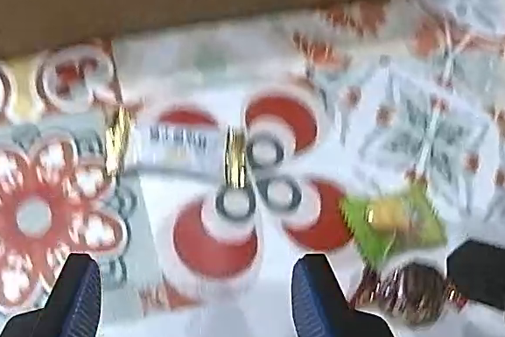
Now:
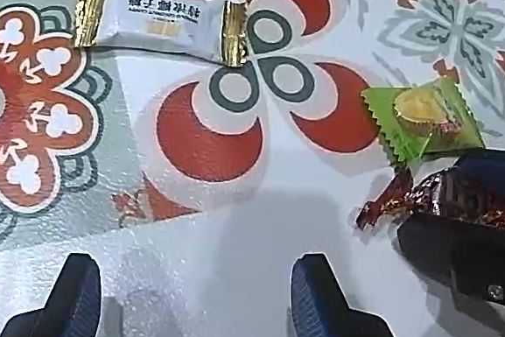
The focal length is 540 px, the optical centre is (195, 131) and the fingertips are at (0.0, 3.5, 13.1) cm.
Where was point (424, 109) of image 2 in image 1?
[389, 216]
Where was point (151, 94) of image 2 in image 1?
[169, 210]
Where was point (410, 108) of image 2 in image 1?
[377, 215]
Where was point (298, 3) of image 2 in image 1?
[290, 127]
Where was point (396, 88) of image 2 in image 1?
[370, 197]
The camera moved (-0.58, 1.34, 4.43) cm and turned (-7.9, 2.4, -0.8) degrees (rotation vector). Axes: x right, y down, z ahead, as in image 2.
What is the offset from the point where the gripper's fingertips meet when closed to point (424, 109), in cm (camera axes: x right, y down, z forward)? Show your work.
Same point in image 1: (389, 216)
Lens distortion: large, but it has little effect on this depth
Corrected for the turn = (389, 216) rotated by (7.9, -2.4, 0.8) degrees = (361, 143)
Parallax in x = 361 - 424 = -63 px
Pixels from centre = 361 - 195 = 166 px
Depth = (focal length * move right - pixels from centre * move ahead) / parallax = (540 * (-0.58) - 166 * 4.43) / (-63) = (-313.2 - 735.38) / (-63) = -1048.58 / (-63) = 16.6 cm
Right of the camera: about 7.5 cm
Down from the camera: about -0.7 cm
From the fingertips = (right, down, depth) - fingertips = (7.5, -0.7, 16.6) - (0.0, 3.5, 13.1) = (7.5, -4.2, 3.5) cm
Between the fingers? no
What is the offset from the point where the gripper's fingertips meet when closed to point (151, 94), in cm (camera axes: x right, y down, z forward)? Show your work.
Same point in image 1: (169, 210)
Lens distortion: small
Corrected for the turn = (169, 210) rotated by (7.9, -2.4, 0.8) degrees = (146, 135)
Parallax in y = 135 - 94 = 41 px
Pixels from centre = 135 - 131 = 4 px
Depth = (focal length * move down - pixels from centre * move ahead) / parallax = (540 * 1.34 - 4 * 4.43) / 41 = (723.6 - 17.72) / 41 = 705.88 / 41 = 17.2 cm
Right of the camera = (x - centre x) * depth / focal length = (151 - 195) * 17.2 / 540 = -1.4 cm
Down from the camera = (y - centre y) * depth / focal length = (94 - 131) * 17.2 / 540 = -1.2 cm
From the fingertips = (right, down, depth) - fingertips = (-1.4, -1.2, 17.2) - (0.0, 3.5, 13.1) = (-1.4, -4.7, 4.1) cm
Between the fingers? no
